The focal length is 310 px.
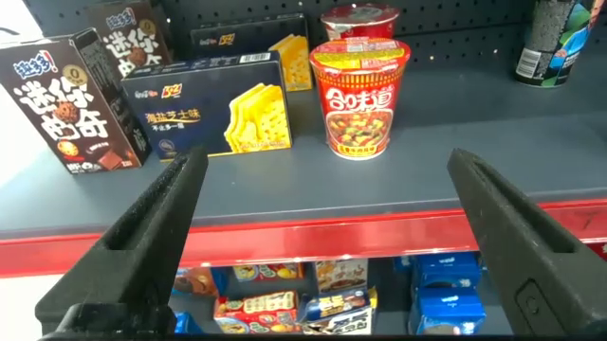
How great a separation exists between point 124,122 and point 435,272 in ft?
1.632

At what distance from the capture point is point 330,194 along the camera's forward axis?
0.956 ft

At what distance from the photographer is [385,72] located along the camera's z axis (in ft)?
0.854

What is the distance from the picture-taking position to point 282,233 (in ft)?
0.889

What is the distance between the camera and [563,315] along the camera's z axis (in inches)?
2.66

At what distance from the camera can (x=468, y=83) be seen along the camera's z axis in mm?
446

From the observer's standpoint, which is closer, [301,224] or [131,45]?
[301,224]

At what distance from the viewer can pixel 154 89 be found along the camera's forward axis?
0.988 feet

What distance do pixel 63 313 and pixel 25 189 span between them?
380 millimetres

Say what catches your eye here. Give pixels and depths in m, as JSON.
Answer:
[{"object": "dark blue box", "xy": [213, 114], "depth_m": 0.320}, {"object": "shelf", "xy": [285, 189], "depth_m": 0.301}, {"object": "brown boxes", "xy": [64, 104], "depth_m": 0.303}, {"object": "noodle cup", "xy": [358, 99], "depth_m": 0.276}]

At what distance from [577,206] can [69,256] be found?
0.460 meters

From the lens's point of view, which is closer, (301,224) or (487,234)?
(487,234)

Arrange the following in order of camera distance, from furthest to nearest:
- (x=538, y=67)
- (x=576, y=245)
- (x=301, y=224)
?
1. (x=538, y=67)
2. (x=301, y=224)
3. (x=576, y=245)

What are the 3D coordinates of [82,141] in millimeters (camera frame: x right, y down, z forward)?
(-238, -35, 330)

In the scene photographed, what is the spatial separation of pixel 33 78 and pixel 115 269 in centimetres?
32.0

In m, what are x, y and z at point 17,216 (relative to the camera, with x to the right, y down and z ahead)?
(-0.288, 0.042, 0.308)

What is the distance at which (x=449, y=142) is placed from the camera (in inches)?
13.52

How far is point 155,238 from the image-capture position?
81 mm
